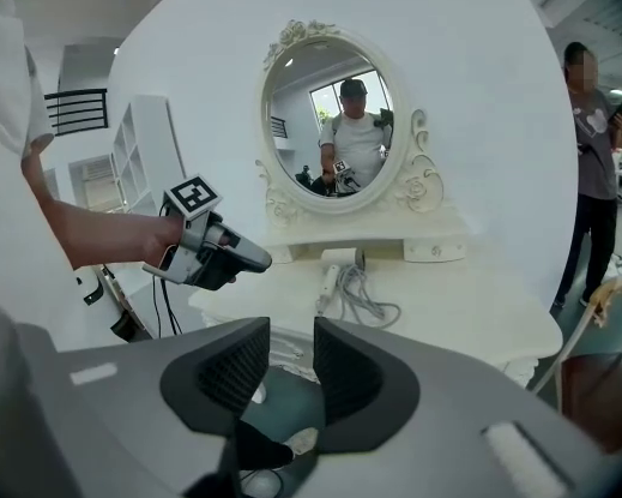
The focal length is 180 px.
> what's the real distance point [229, 117] to point [127, 192]
No need to be exact.
About 135 cm, straight-line.
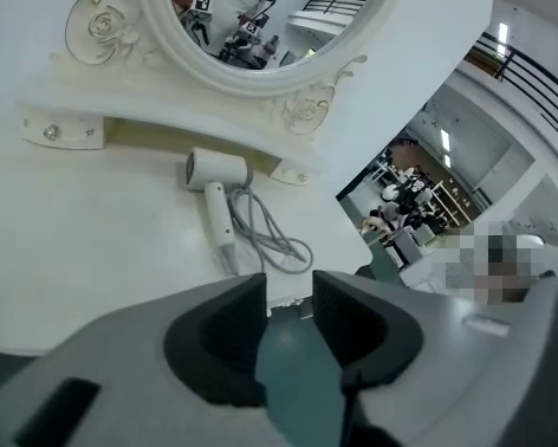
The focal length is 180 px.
> what's the real distance point [149, 67] to point [177, 270]
No need to be exact.
About 39 cm, straight-line.
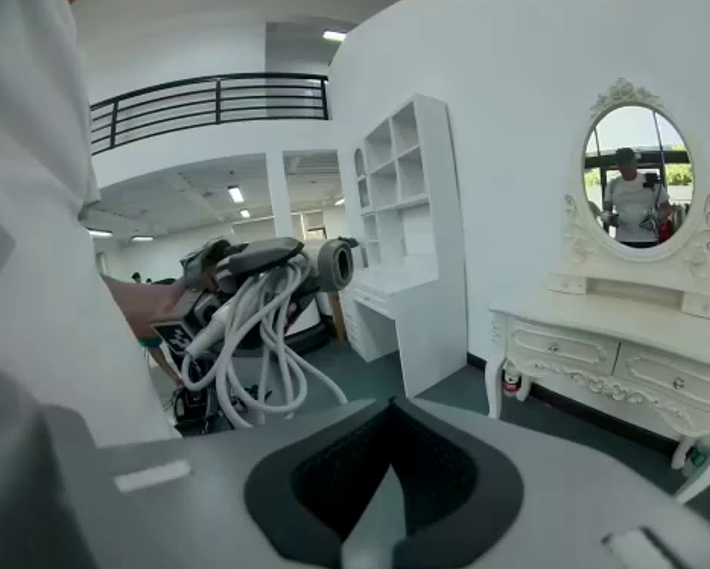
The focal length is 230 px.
> what's the real distance point [282, 99] to point [396, 318]
No need to be exact.
About 382 cm, straight-line.
